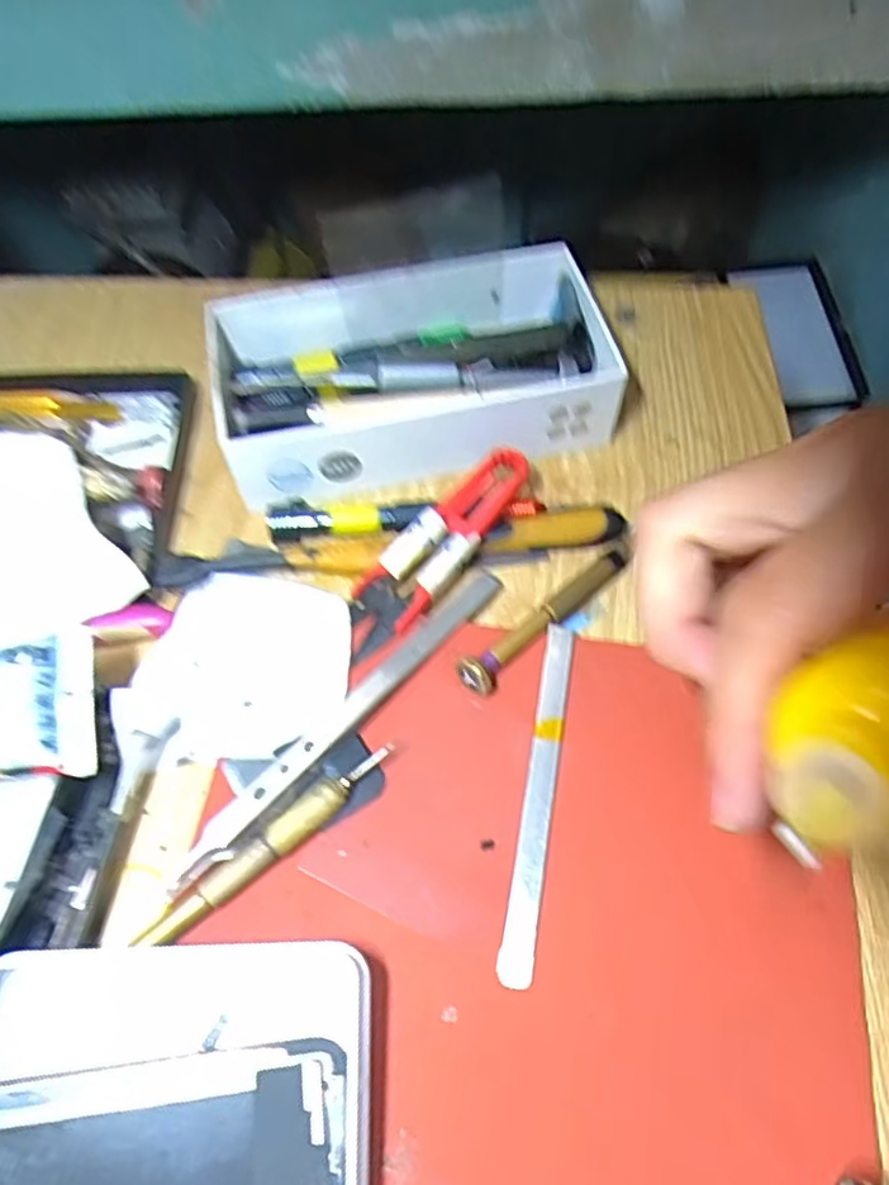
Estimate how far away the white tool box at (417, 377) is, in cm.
31.0
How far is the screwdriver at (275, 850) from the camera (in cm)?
22.3
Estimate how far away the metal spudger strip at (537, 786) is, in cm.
23.5
